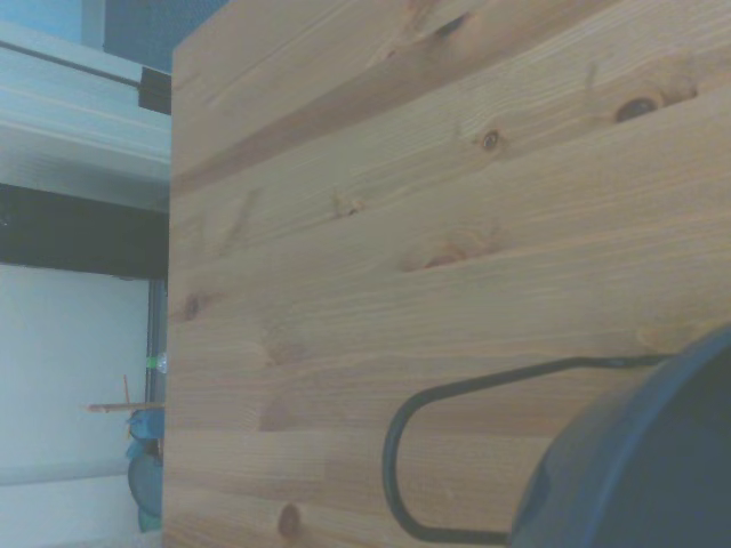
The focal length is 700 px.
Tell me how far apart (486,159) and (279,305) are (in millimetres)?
203

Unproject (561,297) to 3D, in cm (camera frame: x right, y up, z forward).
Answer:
(9.3, -0.9, 33.0)

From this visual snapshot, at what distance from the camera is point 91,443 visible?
2.158 m

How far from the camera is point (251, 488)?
0.513 meters

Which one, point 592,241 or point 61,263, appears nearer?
point 592,241

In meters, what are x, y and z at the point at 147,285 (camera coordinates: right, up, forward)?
(-0.713, -0.028, 2.335)

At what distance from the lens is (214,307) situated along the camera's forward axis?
0.580 metres

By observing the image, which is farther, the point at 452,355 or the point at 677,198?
the point at 452,355

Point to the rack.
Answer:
(394, 456)

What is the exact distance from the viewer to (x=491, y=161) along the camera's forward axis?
370 mm

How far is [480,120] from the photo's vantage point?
37.9 centimetres

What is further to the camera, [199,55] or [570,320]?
[199,55]

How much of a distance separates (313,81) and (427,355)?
22.5 cm

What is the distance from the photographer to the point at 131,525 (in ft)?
7.163

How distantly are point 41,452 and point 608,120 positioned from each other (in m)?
2.117

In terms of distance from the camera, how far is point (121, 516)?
2.165 meters

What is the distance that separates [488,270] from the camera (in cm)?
36.4

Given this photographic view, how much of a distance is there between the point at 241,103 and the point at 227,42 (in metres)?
0.066
